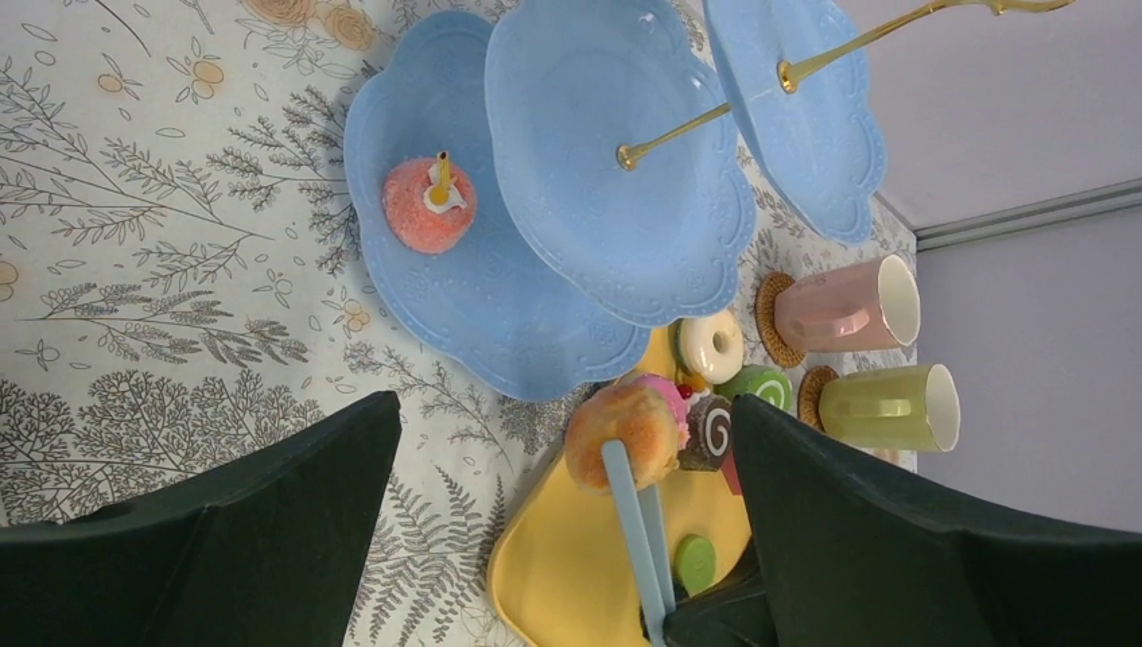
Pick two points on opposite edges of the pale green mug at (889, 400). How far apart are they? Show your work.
Actual span ≈ 7.6 cm
Edges: (889, 368), (889, 448)
Span in the image = 448 - 368 = 80 px
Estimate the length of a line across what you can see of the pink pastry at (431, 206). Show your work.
Actual span ≈ 5.3 cm
Edges: (394, 169), (462, 237)
Span in the image = √((462 - 394)² + (237 - 169)²) = 96 px
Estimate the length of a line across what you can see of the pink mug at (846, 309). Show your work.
Actual span ≈ 7.5 cm
Edges: (837, 270), (857, 351)
Span in the image = √((857 - 837)² + (351 - 270)²) = 83 px
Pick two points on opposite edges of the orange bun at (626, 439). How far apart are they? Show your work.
Actual span ≈ 6.0 cm
Edges: (566, 439), (676, 439)
Span in the image = 676 - 566 = 110 px
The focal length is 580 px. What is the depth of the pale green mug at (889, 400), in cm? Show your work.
Distance from the camera = focal length · actual span / span in the image = 580 · 7.6 / 80 = 55.1 cm
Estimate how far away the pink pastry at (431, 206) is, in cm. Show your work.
Distance from the camera = focal length · actual span / span in the image = 580 · 5.3 / 96 = 32.0 cm
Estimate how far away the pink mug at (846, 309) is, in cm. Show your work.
Distance from the camera = focal length · actual span / span in the image = 580 · 7.5 / 83 = 52.4 cm
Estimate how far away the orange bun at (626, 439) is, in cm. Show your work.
Distance from the camera = focal length · actual span / span in the image = 580 · 6.0 / 110 = 31.6 cm
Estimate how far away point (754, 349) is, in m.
0.565
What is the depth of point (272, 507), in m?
0.087
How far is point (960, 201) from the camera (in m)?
0.828
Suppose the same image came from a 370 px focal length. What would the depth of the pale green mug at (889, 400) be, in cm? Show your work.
Distance from the camera = focal length · actual span / span in the image = 370 · 7.6 / 80 = 35.1 cm
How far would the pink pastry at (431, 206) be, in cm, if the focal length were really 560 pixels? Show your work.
Distance from the camera = focal length · actual span / span in the image = 560 · 5.3 / 96 = 30.9 cm
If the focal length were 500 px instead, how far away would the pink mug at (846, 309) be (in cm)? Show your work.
Distance from the camera = focal length · actual span / span in the image = 500 · 7.5 / 83 = 45.2 cm
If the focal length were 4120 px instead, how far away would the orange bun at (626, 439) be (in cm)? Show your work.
Distance from the camera = focal length · actual span / span in the image = 4120 · 6.0 / 110 = 224.7 cm
